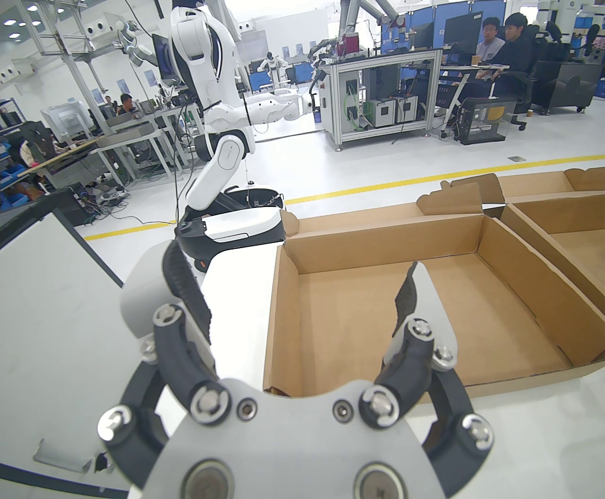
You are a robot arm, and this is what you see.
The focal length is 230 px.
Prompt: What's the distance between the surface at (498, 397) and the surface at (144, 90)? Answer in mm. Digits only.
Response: 6209

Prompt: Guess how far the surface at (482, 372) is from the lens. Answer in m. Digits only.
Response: 0.224

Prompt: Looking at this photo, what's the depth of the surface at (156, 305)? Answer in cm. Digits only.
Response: 7.9

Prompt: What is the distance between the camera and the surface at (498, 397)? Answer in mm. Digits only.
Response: 206

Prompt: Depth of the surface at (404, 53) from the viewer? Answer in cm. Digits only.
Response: 238.4

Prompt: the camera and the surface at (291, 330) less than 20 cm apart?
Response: No.

